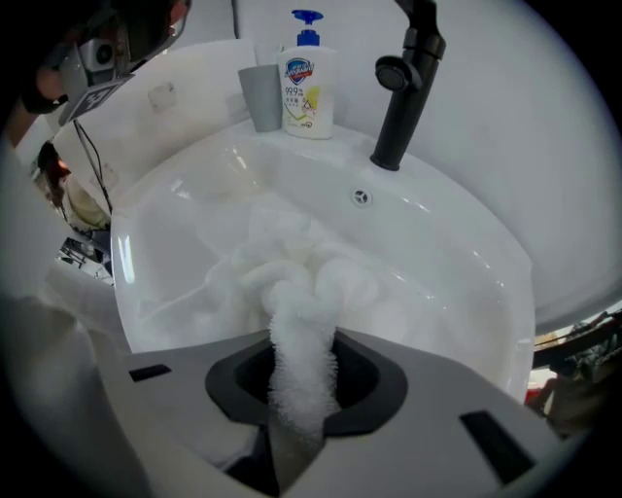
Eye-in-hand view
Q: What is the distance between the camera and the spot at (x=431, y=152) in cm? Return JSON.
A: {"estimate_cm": 17.6}
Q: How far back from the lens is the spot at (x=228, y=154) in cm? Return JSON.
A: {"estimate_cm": 21.7}
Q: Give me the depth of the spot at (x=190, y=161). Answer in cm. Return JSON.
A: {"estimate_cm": 20.3}
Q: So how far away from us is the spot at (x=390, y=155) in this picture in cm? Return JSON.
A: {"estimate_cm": 15.5}
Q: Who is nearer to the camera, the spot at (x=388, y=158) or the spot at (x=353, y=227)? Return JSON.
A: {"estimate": "spot at (x=388, y=158)"}
